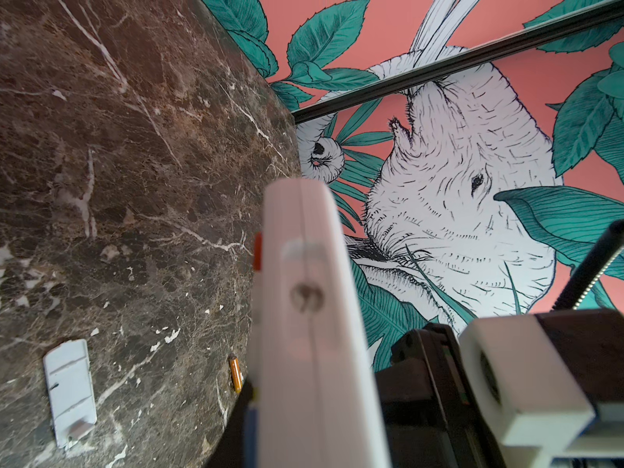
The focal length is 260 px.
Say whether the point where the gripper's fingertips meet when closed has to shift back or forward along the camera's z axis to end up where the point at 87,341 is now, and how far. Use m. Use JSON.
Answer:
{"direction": "forward", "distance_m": 0.092}

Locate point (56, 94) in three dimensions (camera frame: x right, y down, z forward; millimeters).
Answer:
(-199, -101, 185)

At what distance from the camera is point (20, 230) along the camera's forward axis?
157 millimetres

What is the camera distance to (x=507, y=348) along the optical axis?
94 mm

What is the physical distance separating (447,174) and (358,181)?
0.809 feet

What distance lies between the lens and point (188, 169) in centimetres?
31.9

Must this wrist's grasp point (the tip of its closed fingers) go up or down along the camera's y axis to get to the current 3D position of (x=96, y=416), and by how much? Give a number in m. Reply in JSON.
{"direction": "down", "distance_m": 0.080}

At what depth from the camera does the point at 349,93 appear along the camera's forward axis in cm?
82.1

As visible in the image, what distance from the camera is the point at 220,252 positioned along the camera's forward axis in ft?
1.18

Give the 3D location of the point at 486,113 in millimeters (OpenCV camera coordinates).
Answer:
(471, -307, 747)

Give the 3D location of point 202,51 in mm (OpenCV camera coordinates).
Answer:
(-168, -261, 382)

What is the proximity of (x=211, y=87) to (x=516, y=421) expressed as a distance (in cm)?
46.0

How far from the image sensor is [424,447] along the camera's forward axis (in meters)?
0.07

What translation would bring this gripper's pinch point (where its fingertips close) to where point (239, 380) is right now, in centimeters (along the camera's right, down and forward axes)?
(-8.9, 13.4, 25.3)

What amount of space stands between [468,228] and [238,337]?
670mm

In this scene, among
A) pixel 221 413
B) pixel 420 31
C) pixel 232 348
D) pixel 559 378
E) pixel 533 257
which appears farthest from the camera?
pixel 533 257

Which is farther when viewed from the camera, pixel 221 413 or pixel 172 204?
pixel 221 413

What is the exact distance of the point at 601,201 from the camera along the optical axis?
0.68 metres

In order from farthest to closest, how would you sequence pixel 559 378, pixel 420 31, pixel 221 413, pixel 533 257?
pixel 533 257
pixel 420 31
pixel 221 413
pixel 559 378

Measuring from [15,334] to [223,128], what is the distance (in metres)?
0.34

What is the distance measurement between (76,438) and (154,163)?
8.86 inches

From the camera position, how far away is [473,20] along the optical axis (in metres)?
0.64

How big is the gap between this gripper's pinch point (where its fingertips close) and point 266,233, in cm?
5.6

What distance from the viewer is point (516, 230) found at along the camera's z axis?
72.4cm

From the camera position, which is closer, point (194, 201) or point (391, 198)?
point (194, 201)

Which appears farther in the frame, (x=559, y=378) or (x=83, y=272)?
(x=83, y=272)

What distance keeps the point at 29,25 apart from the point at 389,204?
778mm
